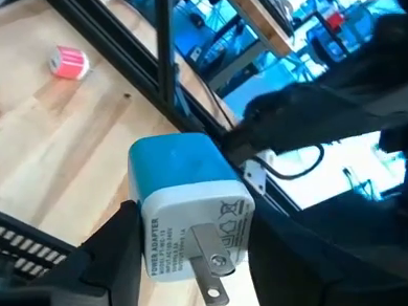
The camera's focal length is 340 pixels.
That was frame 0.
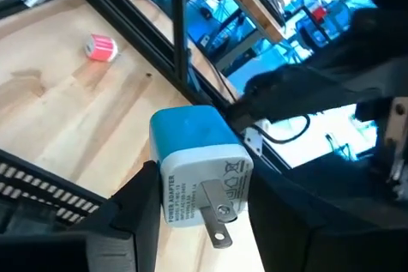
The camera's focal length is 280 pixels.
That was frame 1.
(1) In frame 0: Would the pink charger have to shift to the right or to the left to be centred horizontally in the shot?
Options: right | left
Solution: right
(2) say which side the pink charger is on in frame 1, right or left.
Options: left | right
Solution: left
